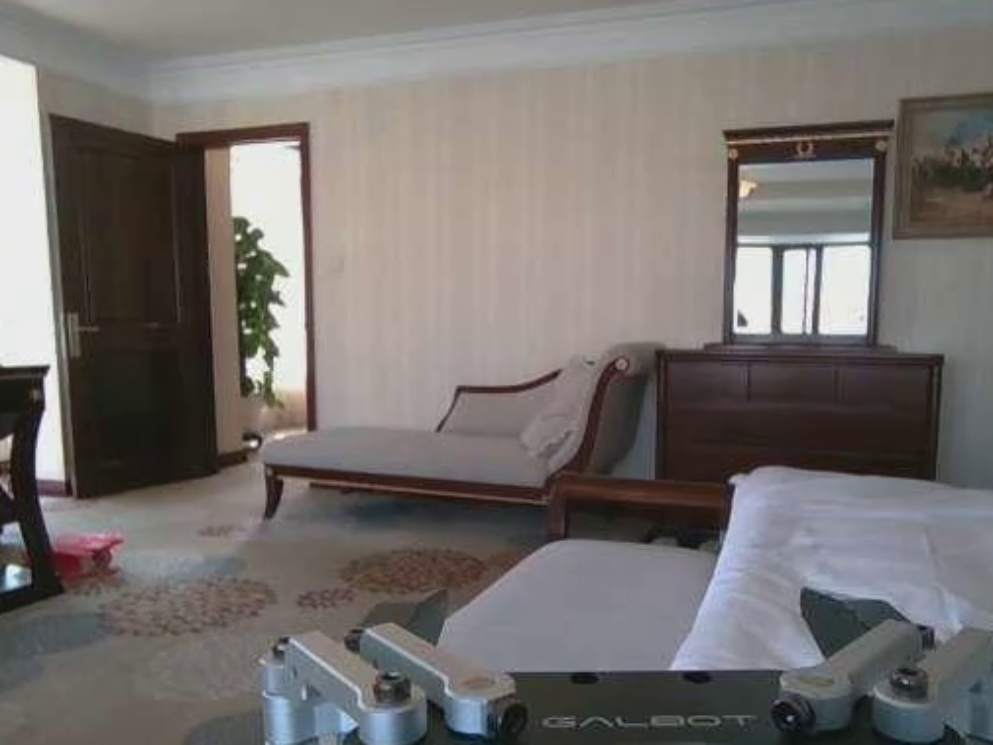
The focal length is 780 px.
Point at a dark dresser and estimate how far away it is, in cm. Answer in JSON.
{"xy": [740, 407], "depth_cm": 329.0}
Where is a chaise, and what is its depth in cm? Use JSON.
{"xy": [504, 441], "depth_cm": 374.6}
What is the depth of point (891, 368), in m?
3.094
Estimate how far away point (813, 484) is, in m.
1.651
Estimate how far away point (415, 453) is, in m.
3.582
